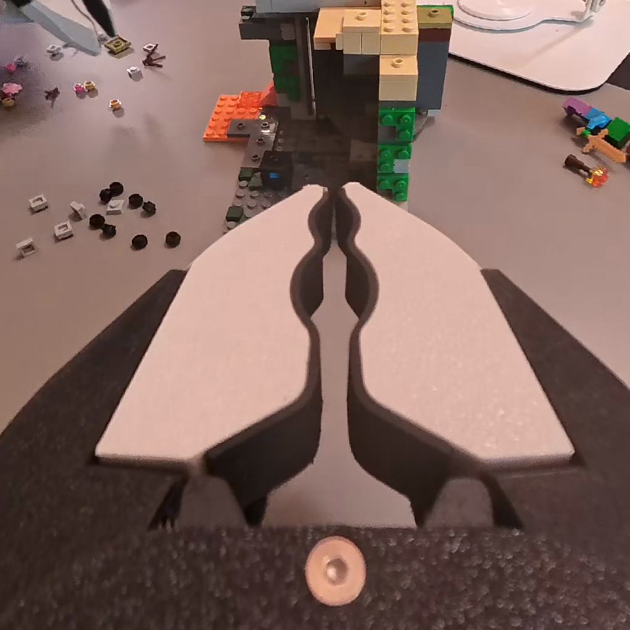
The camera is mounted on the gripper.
Along the camera's viewing axis, the brick tower @ (358, 15) is 19.1 centimetres out.
By my estimate, the point at (121, 265) is 25.9 centimetres from the camera.
The distance from the camera to the point at (137, 477) is 6.8 centimetres.
